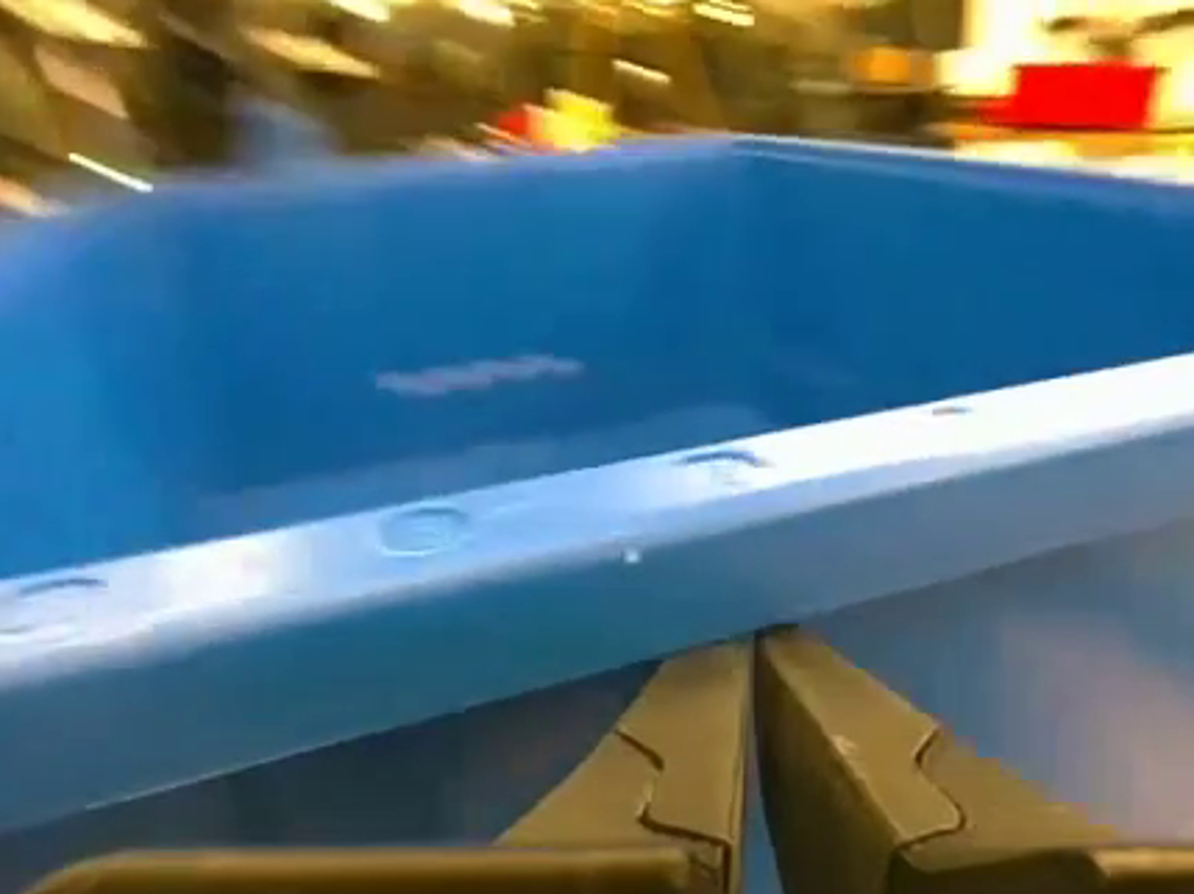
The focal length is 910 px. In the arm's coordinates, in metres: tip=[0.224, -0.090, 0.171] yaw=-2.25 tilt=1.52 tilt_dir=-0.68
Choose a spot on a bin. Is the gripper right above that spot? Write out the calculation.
Bin: at (282, 630)
Going straight down, the gripper lands at: (769, 650)
Offset right in the picture ~ -0.047 m
Offset up in the picture ~ -0.023 m, after correcting for the viewing angle (in raw pixels, the point is above the landing spot)
Picture right, in the arm's axes = (cos(yaw), sin(yaw)) = (cos(-2.25), sin(-2.25)) = (-0.628, -0.778)
Picture up, in the arm's axes = (-sin(yaw), cos(yaw)) = (0.778, -0.628)
Move = offset right * picture right + offset up * picture up = -0.047 * (-0.628, -0.778) + (-0.023) * (0.778, -0.628) = (0.012, 0.051) m
Target = tip + move = (0.224, -0.090) + (0.012, 0.051) = (0.236, -0.039) m
Distance to move = sqrt(0.012**2 + 0.051**2) = 0.052 m
Lined up (within 0.02 m)? 0.052 >= 0.02, so no
